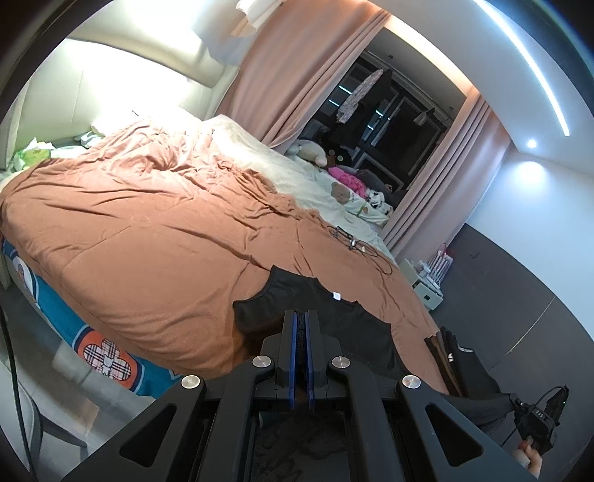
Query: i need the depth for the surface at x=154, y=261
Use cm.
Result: 36.9 centimetres
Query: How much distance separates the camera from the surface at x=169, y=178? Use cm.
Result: 67.8 centimetres
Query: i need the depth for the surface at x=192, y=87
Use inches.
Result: 40.7 inches
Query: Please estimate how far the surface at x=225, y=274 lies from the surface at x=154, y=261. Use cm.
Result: 15.7 centimetres
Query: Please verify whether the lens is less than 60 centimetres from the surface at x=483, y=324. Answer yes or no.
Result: no
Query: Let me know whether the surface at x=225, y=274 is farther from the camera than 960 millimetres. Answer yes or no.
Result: no
